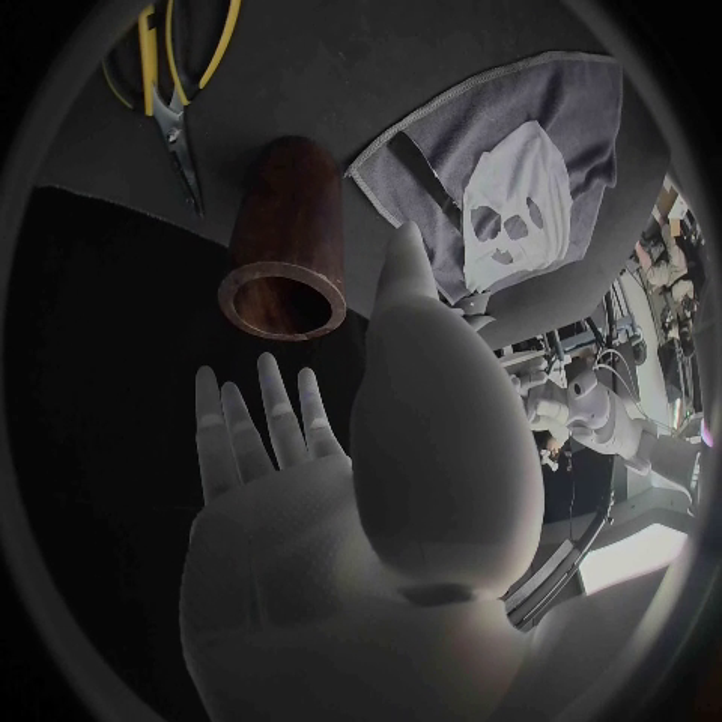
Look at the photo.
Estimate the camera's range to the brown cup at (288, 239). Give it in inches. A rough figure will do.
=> approximately 4 in
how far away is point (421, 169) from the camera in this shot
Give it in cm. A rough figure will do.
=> approximately 14 cm
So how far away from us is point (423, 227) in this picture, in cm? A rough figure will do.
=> approximately 20 cm
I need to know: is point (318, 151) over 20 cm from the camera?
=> no
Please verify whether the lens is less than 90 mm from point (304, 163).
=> no
